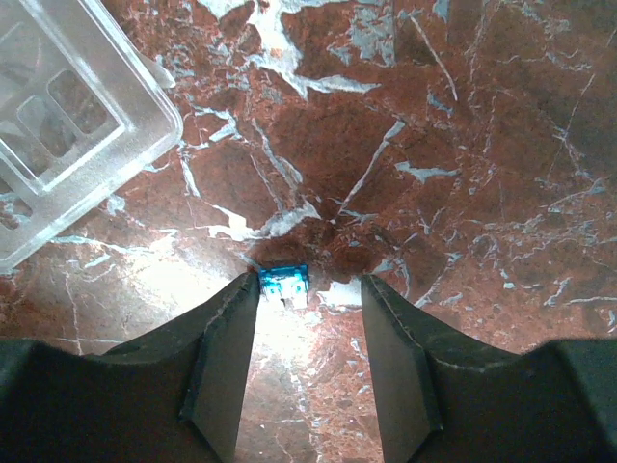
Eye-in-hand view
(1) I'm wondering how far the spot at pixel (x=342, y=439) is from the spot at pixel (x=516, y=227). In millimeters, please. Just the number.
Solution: 126
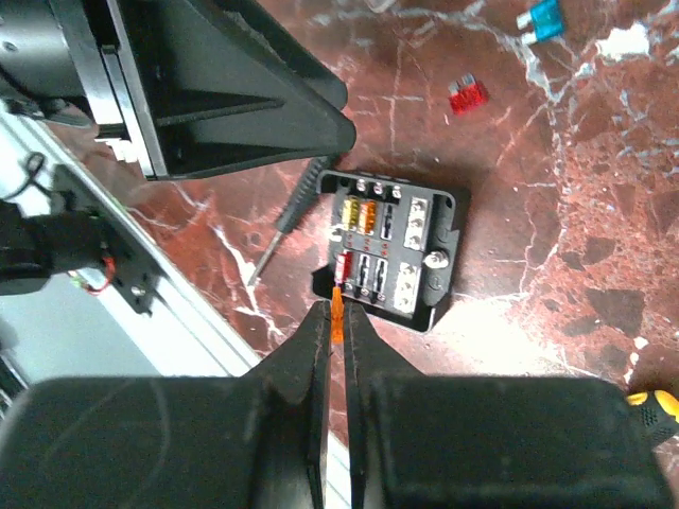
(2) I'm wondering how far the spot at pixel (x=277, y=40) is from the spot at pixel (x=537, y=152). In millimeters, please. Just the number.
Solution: 145
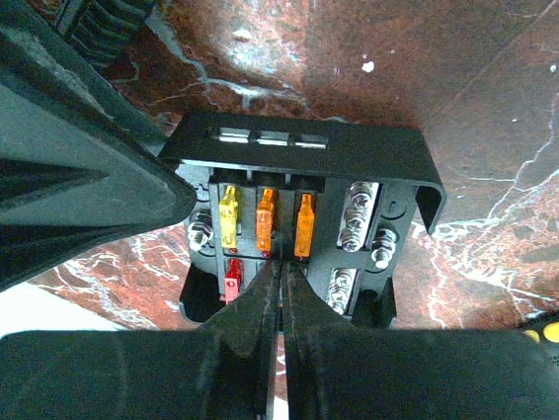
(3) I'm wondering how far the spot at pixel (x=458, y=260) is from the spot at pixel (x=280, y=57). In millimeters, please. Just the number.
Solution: 116
